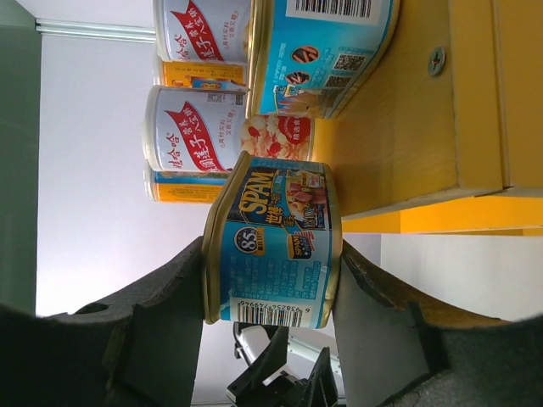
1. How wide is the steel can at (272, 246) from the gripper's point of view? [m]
Approx. 0.052 metres.
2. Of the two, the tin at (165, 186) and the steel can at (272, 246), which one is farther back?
The tin.
